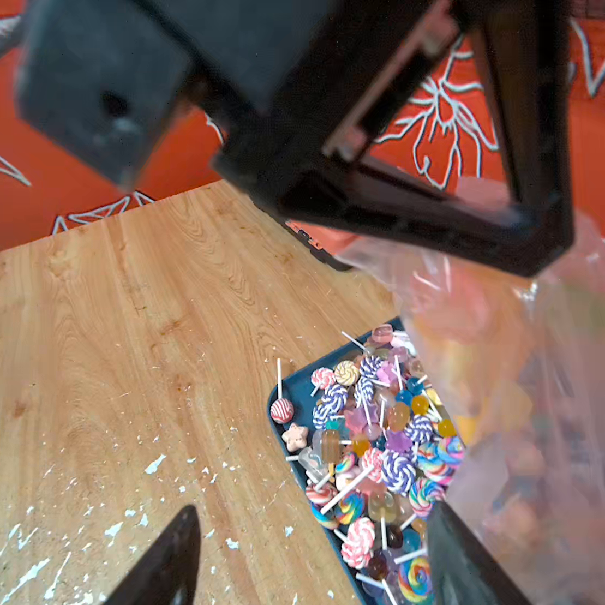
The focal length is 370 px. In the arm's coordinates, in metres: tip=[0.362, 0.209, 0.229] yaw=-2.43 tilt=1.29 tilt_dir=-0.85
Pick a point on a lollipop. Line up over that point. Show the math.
Lollipop: at (321, 376)
Going straight down, the gripper lands: below the picture
Error right in the picture ≈ -0.005 m
Error up in the picture ≈ 0.204 m
Picture right, in the arm's axes = (cos(yaw), sin(yaw)) = (cos(-2.43), sin(-2.43)) = (-0.757, -0.653)
Picture up, in the arm's axes = (-sin(yaw), cos(yaw)) = (0.653, -0.757)
Move = error right · picture right + error up · picture up = -0.005 · (-0.757, -0.653) + 0.204 · (0.653, -0.757) = (0.137, -0.151) m
Goal = tip + move = (0.362, 0.209) + (0.137, -0.151) = (0.499, 0.058) m
Length of the move = √(0.137² + (-0.151)²) = 0.204 m
Lined up before the move (within 0.02 m)? 0.204 ≥ 0.02, so no
